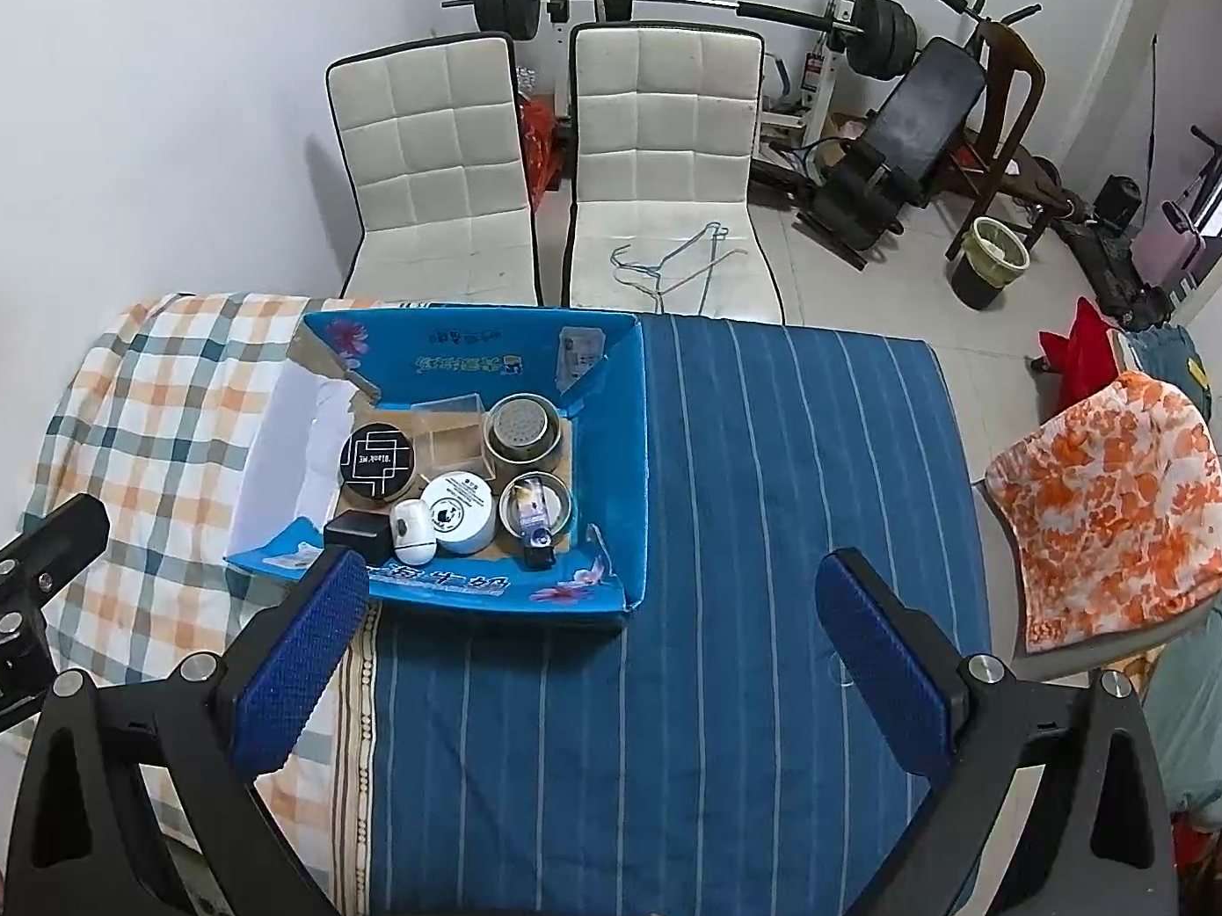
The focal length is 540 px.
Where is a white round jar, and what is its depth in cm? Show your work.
Location: (461, 498)
Endpoints: (448, 473), (477, 551)
Apparent span = √((477 − 448)² + (551 − 473)²) = 83 px
Physical span ≈ 7.4 cm
Depth = focal length × physical span / apparent span = 540 × 7.4 / 83 = 48.1 cm
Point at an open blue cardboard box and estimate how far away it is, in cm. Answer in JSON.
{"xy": [604, 468], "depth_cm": 45.4}
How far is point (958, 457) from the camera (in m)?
0.51
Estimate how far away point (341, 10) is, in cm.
103.3
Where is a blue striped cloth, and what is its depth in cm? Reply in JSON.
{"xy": [771, 503], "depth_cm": 49.6}
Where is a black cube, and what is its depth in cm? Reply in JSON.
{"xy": [360, 534], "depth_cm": 41.5}
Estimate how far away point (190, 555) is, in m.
0.45
